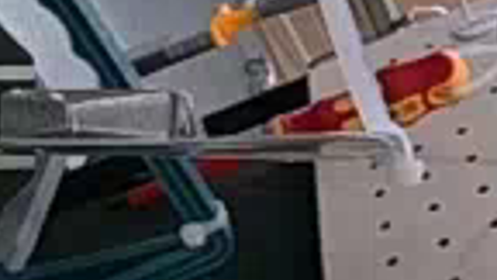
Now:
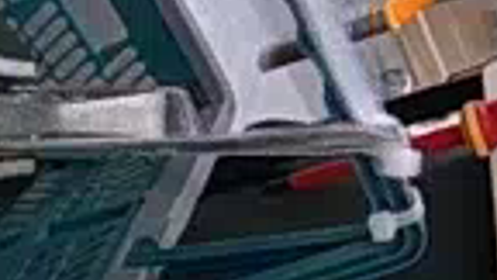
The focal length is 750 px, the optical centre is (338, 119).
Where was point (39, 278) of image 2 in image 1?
out of view
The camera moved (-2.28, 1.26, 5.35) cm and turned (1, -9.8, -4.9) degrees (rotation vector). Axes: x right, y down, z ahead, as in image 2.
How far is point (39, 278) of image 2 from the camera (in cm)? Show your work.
In image 1: out of view, so can't triangulate
Depth by eye: about 31.0 cm
